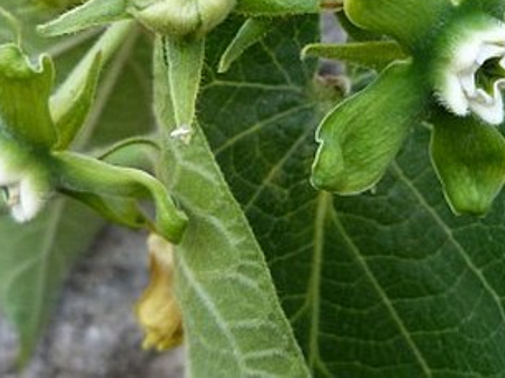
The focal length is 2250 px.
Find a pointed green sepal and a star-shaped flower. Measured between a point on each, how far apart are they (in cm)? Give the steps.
Pointed green sepal: at (119, 189), depth ≈ 16.2 cm
Star-shaped flower: at (449, 60), depth ≈ 15.1 cm
Offset across the image ≈ 2.5 cm
Depth offset = 16.2 - 15.1 = 1.1 cm
Distance = sqrt(offset across the image^2 + depth offset^2) = sqrt(2.5^2 + 1.1^2) = 2.7 cm
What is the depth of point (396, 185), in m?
0.18
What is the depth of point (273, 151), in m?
0.18
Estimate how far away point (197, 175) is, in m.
0.17
